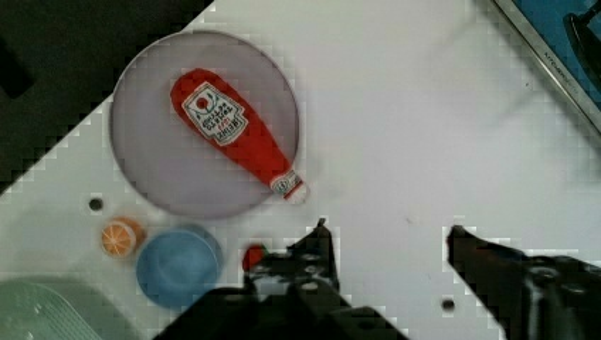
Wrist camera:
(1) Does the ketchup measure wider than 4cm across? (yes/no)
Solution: yes
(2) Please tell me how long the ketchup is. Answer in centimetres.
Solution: 21.3cm
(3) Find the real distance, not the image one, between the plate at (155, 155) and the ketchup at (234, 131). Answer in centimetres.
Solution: 11.6cm
